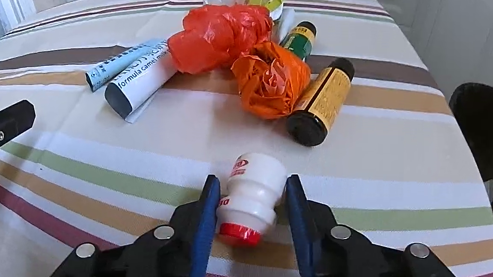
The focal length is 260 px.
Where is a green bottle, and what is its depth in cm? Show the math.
Location: (297, 39)
Endpoints: (290, 30), (312, 45)
Span in the image = √((312 − 290)² + (45 − 30)²) = 27 px
True span ≈ 2.1 cm
Depth = focal length × true span ÷ span in the image = 260 × 2.1 ÷ 27 = 20.2 cm
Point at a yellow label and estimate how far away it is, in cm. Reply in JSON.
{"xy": [319, 103], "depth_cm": 14.0}
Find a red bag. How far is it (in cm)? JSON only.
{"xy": [218, 36], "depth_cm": 15.3}
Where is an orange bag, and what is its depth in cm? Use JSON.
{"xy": [269, 81], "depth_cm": 13.6}
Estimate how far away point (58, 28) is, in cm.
32.0
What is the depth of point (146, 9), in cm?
31.9
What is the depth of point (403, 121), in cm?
15.7
